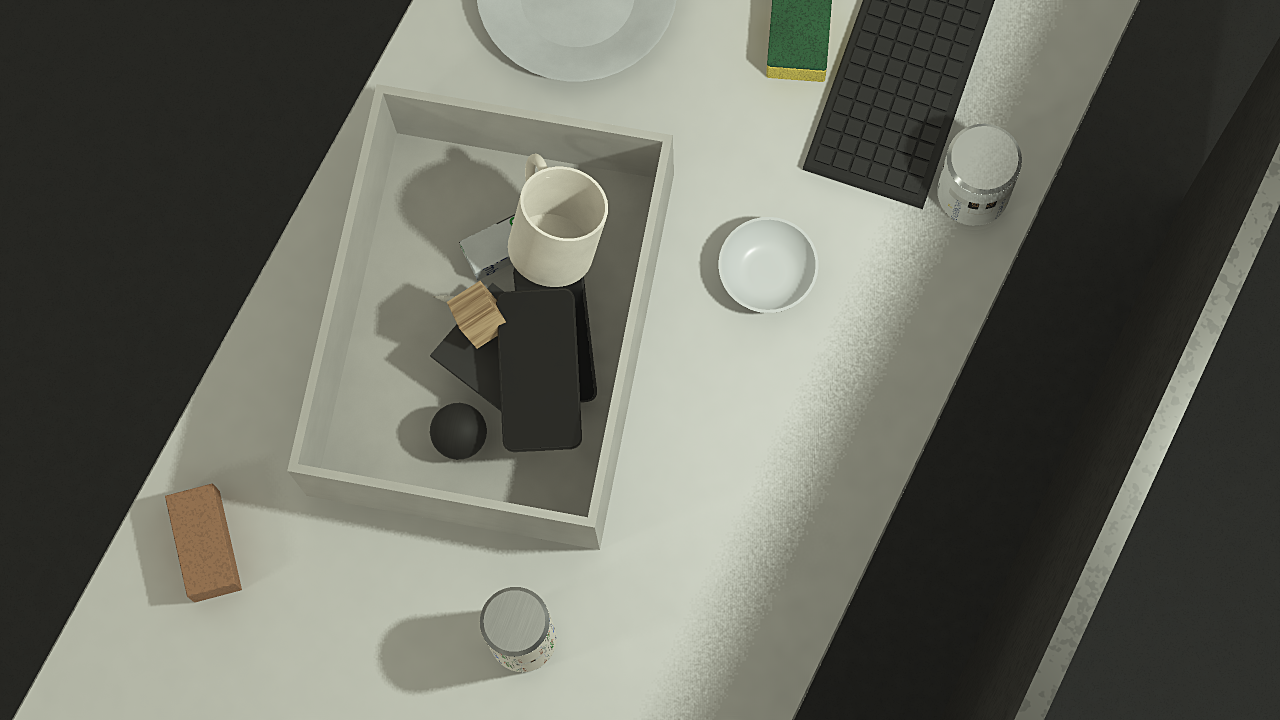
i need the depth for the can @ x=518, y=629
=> 2.34 m
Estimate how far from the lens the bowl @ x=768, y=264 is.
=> 2.54 m
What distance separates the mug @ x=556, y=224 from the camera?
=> 2.51 m
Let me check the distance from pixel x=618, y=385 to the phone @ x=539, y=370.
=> 0.09 m
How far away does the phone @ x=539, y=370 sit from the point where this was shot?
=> 2.44 m
